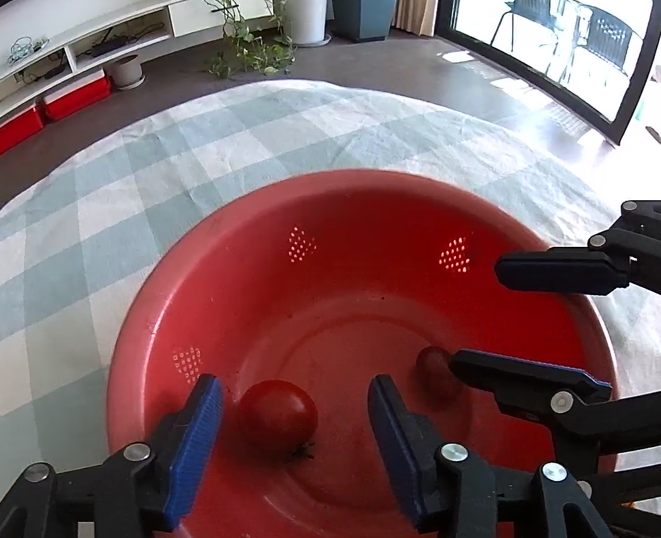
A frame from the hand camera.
Question: Let me know the depth of the perforated red plastic bowl near (362, 195). (in centimetres) Number only.
Answer: 16.8

Question: What's the camera depth reading for the small dark red fruit near (433, 368)? (in centimetres) Number only.
Answer: 15.4

Question: Which sits closer to the camera, the spot at pixel (325, 237) or the round red tomato near (278, 415), in this frame?
Answer: round red tomato near (278, 415)

Question: Find the depth of the spot at pixel (169, 427). (in centimetres) Number only.
Answer: 8.5

Question: Looking at this photo, what's the depth of the spot at pixel (43, 422)? (in centimetres) Number only.
Answer: 13.1

